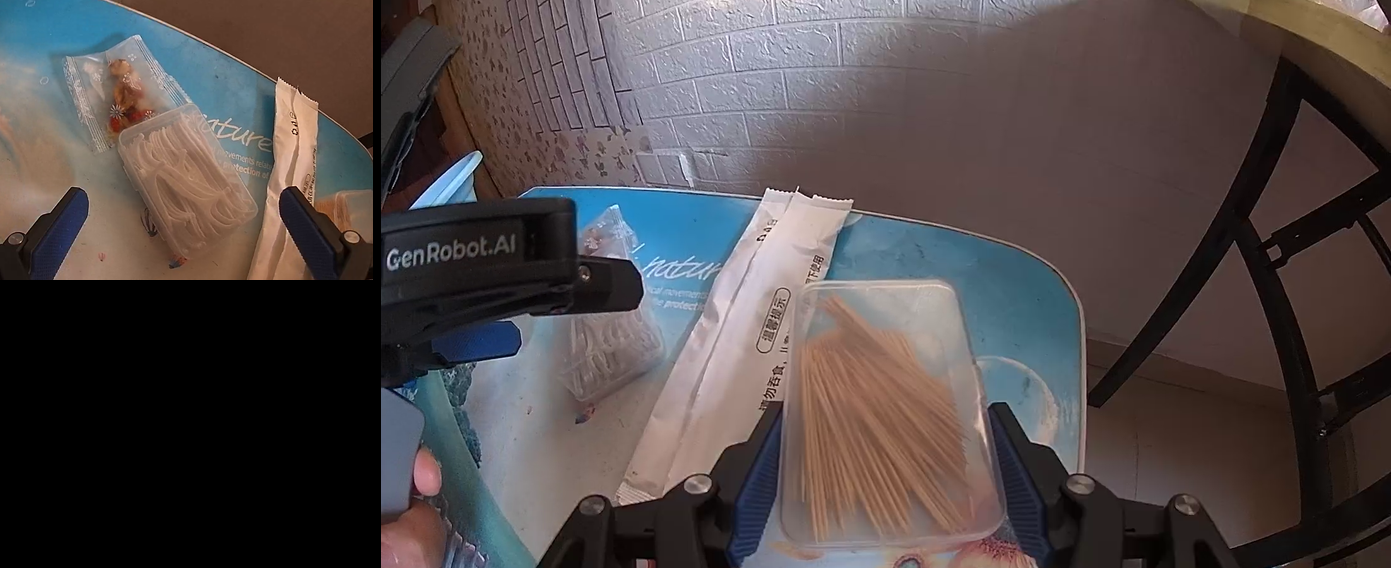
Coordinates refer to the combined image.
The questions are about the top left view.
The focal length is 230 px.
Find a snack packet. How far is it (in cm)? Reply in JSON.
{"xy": [117, 90], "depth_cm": 14.6}
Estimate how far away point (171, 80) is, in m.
0.158
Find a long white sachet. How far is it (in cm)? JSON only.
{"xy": [276, 239], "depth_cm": 12.9}
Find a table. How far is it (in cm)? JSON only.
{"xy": [9, 101], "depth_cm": 13.2}
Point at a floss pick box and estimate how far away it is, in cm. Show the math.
Location: (184, 179)
Endpoints: (144, 202), (227, 154)
Size in the image = sqrt((227 - 144)^2 + (202 - 154)^2) = 96 px
True size ≈ 5.4 cm
Depth = focal length * true size / size in the image = 230 * 5.4 / 96 = 12.9 cm
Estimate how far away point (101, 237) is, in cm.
11.5
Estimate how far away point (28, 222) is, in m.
0.106
